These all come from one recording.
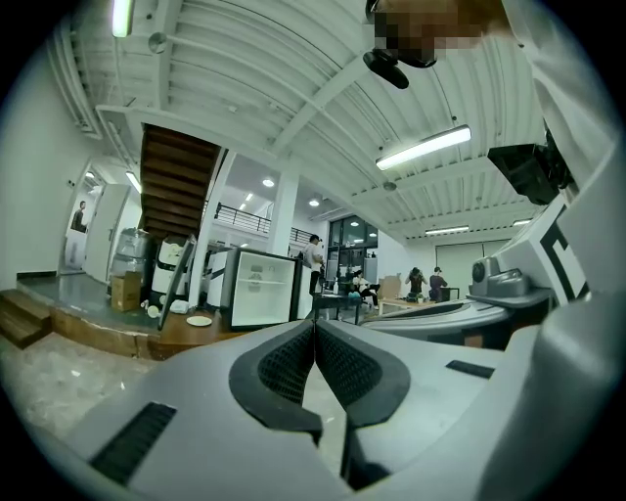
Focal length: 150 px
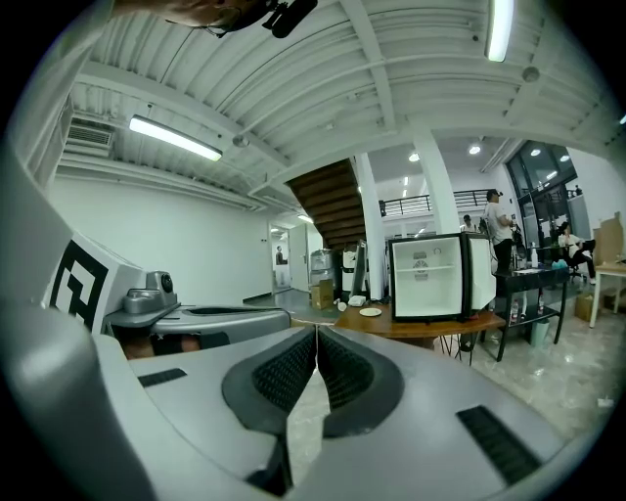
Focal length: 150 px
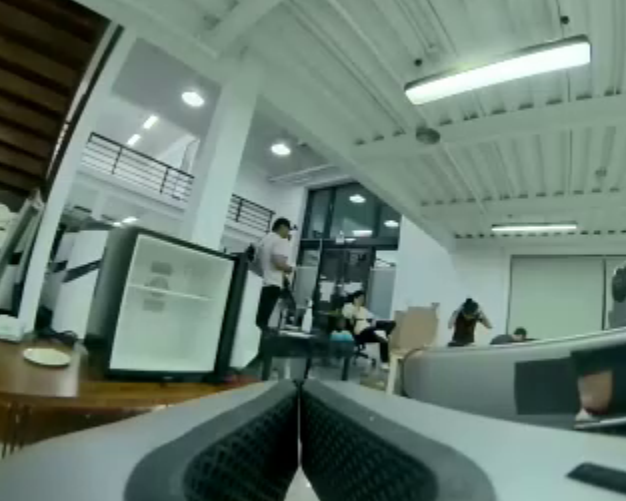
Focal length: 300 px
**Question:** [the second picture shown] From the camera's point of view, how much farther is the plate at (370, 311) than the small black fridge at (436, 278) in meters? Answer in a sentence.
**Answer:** The front-to-back separation from the small black fridge at (436, 278) back to the plate at (370, 311) is 0.29 meters.

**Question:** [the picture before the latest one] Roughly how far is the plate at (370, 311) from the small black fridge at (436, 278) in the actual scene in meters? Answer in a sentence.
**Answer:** The distance from the plate at (370, 311) to the small black fridge at (436, 278) is 0.60 meters.

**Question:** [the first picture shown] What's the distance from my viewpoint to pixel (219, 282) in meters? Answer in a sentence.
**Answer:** The estimated depth of pixel (219, 282) from the camera is 2.07 meters.

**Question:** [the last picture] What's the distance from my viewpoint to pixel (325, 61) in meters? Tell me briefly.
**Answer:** Pixel (325, 61) appears at a camera distance of 2.58 meters.

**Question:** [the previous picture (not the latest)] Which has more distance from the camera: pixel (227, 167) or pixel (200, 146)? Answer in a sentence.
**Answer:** Between pixel (200, 146) and pixel (227, 167), the greater distance from the camera belongs to pixel (227, 167).

